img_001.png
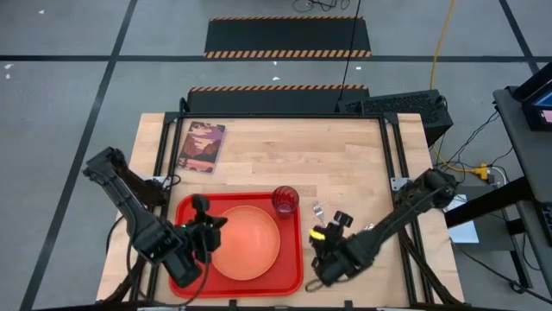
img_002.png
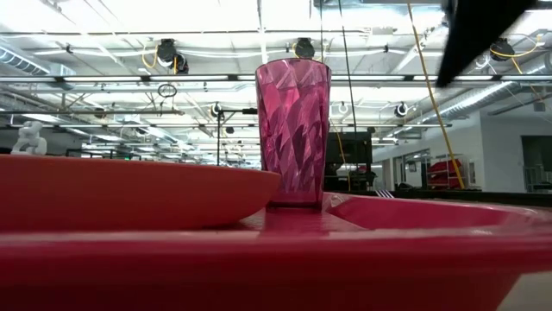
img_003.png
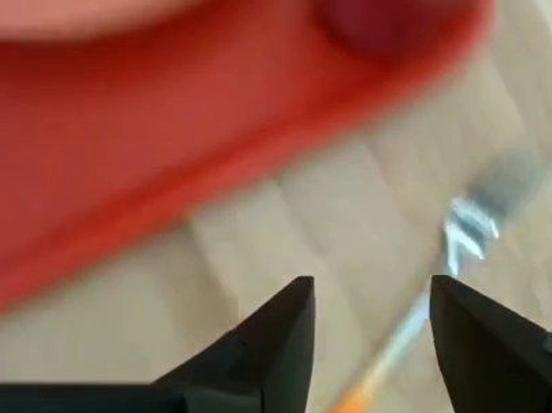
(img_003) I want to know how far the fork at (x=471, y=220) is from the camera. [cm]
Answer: 21.8
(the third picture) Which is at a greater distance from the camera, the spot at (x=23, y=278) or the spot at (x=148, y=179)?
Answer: spot at (x=148, y=179)
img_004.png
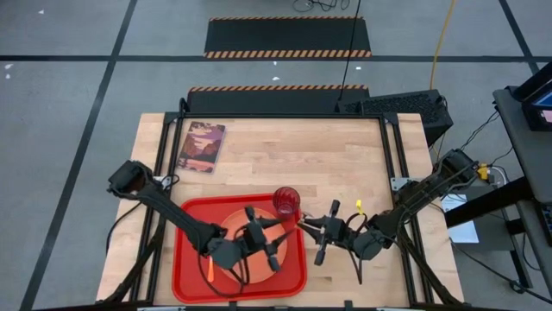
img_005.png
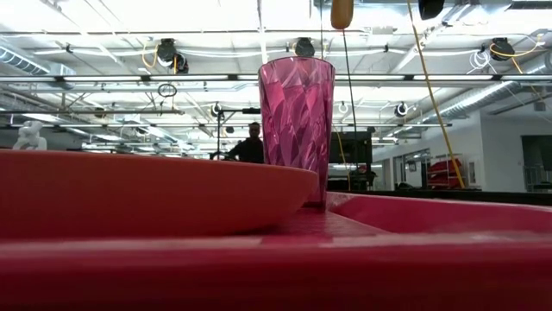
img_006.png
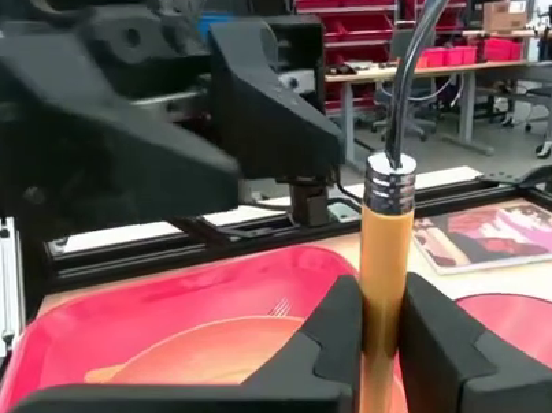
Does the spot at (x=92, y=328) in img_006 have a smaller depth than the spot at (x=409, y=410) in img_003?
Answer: no
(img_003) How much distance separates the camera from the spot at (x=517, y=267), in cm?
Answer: 21.7
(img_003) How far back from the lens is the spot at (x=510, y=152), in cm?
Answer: 22.6
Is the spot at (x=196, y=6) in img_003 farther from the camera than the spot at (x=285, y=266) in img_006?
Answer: no
